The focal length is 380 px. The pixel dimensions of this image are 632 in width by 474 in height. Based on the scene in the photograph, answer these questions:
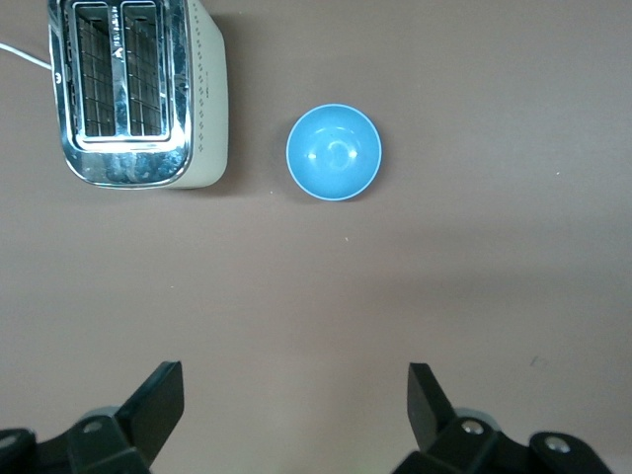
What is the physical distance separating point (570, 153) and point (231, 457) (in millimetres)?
756

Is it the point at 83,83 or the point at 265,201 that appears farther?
the point at 265,201

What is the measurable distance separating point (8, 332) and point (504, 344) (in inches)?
33.04

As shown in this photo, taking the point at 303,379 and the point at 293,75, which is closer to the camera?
the point at 293,75

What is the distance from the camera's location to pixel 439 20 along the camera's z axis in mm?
569

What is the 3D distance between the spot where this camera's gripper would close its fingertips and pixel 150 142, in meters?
0.36

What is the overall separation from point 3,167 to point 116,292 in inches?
10.55

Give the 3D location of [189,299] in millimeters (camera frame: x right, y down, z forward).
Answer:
(-216, 97, 635)

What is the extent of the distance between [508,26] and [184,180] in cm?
52.1

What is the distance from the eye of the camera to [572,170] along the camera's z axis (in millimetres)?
591

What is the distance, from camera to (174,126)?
1.394 feet

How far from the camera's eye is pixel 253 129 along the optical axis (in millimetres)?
598

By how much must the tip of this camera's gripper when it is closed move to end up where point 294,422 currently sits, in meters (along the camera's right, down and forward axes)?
(-0.032, 0.250, 0.494)

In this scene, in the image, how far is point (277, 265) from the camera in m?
0.62

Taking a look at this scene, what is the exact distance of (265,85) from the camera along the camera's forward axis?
0.59 metres

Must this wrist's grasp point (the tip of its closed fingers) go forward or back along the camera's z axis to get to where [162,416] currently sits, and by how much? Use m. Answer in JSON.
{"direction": "back", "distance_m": 0.030}

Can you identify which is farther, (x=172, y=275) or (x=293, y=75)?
(x=172, y=275)

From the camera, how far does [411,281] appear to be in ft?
2.04

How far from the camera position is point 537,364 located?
0.63 m

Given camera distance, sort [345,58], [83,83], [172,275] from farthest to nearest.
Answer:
[172,275], [345,58], [83,83]

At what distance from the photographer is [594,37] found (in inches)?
22.27

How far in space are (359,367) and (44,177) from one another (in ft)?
1.98

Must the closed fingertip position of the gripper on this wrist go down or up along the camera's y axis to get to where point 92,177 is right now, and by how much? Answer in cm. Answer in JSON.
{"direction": "up", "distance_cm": 13.6}

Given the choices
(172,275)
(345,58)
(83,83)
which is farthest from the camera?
(172,275)

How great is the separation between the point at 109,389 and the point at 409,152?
64.5cm

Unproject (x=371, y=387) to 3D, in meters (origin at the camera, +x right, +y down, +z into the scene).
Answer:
(0.089, 0.248, 0.646)

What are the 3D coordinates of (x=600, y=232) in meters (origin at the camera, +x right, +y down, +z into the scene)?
(0.448, -0.014, 0.602)
